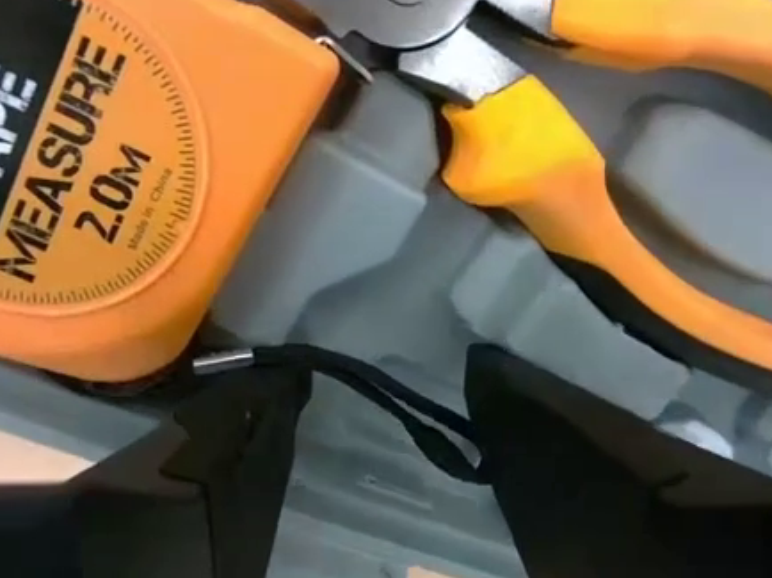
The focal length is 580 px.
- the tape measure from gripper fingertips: 7 cm
